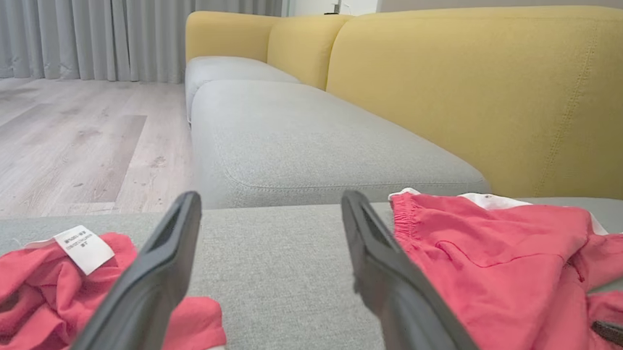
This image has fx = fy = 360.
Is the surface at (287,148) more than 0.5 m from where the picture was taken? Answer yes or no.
yes
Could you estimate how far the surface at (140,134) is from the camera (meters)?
1.777 m
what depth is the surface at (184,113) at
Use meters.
2.230 m
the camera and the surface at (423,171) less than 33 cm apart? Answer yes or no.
no
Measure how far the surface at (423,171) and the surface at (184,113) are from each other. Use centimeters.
188.7 cm
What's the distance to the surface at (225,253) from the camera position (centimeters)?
31.7 cm
